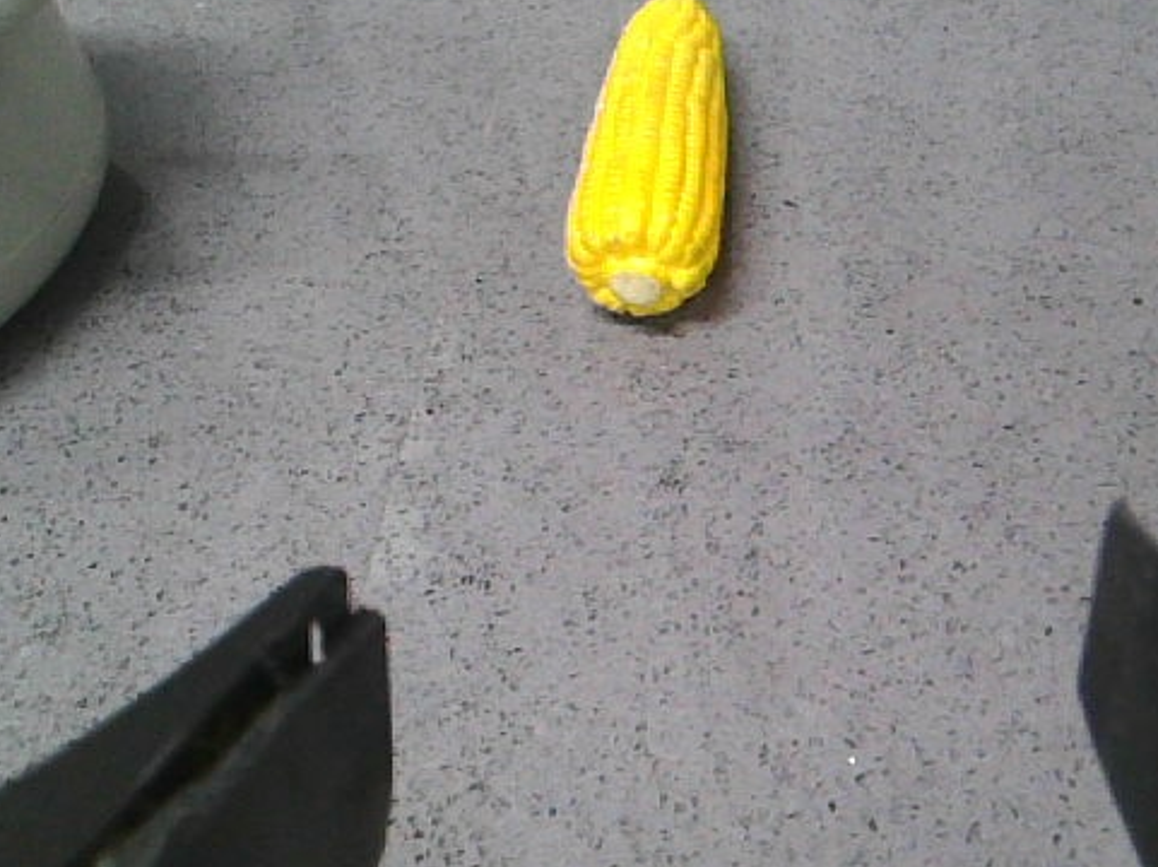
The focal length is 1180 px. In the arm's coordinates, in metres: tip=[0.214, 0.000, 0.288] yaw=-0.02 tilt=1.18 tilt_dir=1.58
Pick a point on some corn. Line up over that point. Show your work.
Corn: pixel (646, 208)
Going straight down, the gripper lands: below the image
Gap right in the image ≈ -0.034 m
Gap up in the image ≈ 0.239 m
Image right, in the arm's axes = (cos(yaw), sin(yaw)) = (cos(-0.02), sin(-0.02)) = (1.000, -0.020)
Image up, in the arm's axes = (-sin(yaw), cos(yaw)) = (0.020, 1.000)
Move = gap right × image right + gap up × image up = -0.034 × (1.000, -0.020) + 0.239 × (0.020, 1.000) = (-0.029, 0.240) m
New position = tip + move = (0.214, 0.000) + (-0.029, 0.240) = (0.185, 0.240) m
Length of the move = √((-0.029)² + 0.240²) = 0.242 m
Lined up to begin with (within 0.02 m)? 0.242 ≥ 0.02, so no
